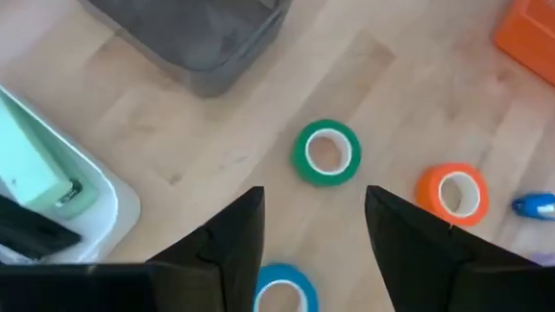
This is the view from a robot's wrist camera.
If the image is split into two equal columns numbered 0 and 1 from the right, which holds the orange tape roll, column 0 or column 1? Answer: column 0
Suppose the planner flips the frame vertically. Which side, left or right, holds the orange tape roll? Answer: right
If the photo is trimmed a little at a time from the top, which of the blue tape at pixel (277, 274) or the orange tape roll gets cut off first? Answer: the orange tape roll
If this image loads line by line from the top down, which of the orange tape roll or the blue tape appears on screen first? Answer: the orange tape roll
